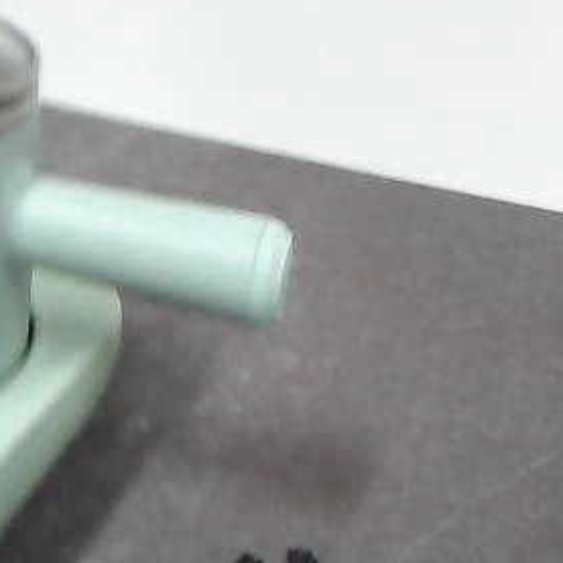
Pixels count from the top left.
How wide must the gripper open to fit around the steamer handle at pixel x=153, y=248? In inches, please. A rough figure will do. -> 1
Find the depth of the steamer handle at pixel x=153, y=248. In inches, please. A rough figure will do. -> 10
